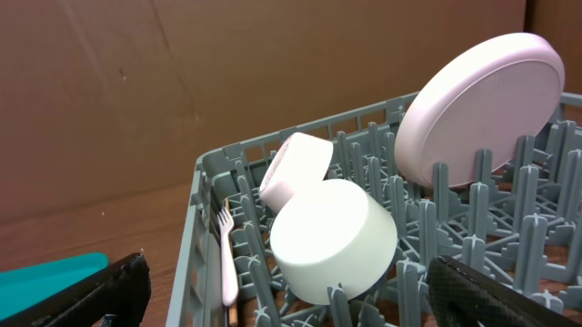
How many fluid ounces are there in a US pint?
16 fluid ounces
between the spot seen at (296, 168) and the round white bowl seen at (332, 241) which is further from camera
the spot seen at (296, 168)
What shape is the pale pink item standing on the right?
Round and flat, like a disc
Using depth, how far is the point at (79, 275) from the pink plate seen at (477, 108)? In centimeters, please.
54.4 centimeters
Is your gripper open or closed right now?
My gripper is open, with its two fingers wide apart.
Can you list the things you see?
I see a grey dish rack holding a pale pink plate, a white bowl, a small white cup-like item and a white fork, plus a teal object at the left, on a brown surface.
